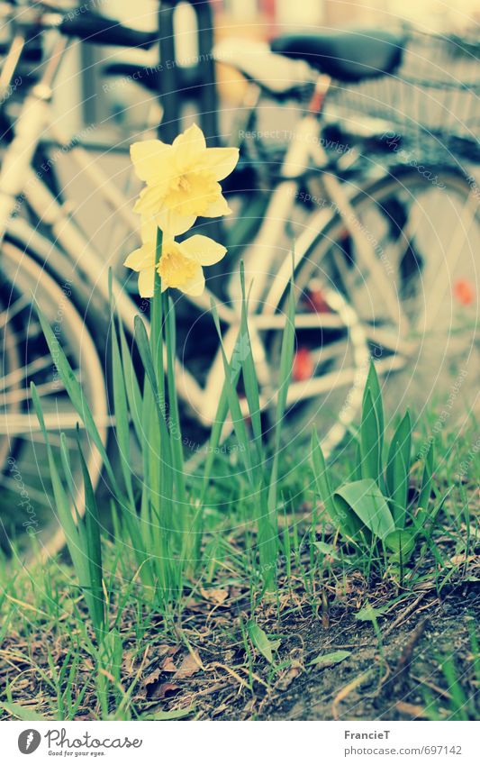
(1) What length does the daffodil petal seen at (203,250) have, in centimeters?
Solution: 4 cm
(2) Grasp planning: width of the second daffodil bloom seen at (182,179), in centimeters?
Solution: 9 cm
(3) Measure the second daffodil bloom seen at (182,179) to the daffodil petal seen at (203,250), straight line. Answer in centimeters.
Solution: 7 cm
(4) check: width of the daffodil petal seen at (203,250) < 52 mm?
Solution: yes
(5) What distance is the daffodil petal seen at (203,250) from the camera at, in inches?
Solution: 36 in
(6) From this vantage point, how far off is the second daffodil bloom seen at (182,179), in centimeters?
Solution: 89 cm
